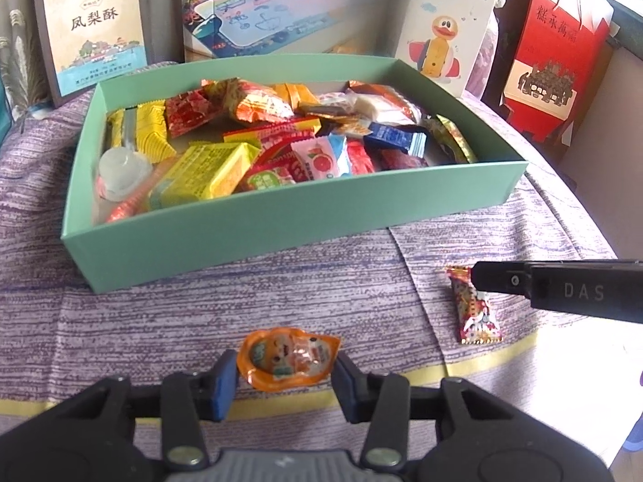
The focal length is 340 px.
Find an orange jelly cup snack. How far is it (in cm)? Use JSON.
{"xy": [287, 357], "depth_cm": 14.7}
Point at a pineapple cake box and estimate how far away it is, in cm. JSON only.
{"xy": [94, 35], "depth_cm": 32.7}
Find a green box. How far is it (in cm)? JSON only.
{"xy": [234, 239], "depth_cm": 20.5}
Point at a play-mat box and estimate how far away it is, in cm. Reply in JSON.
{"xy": [261, 21], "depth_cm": 39.5}
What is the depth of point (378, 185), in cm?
20.8
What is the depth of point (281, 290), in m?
0.21
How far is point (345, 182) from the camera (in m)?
0.20
